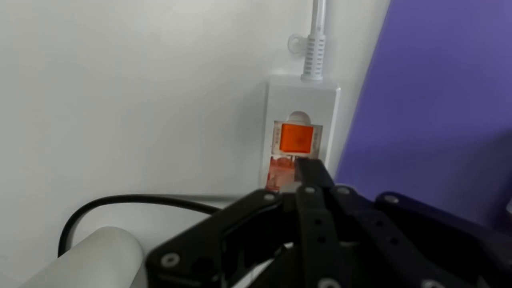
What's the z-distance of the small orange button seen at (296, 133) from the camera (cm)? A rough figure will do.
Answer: about 20 cm
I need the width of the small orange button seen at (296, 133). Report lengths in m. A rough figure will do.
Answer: about 0.02 m
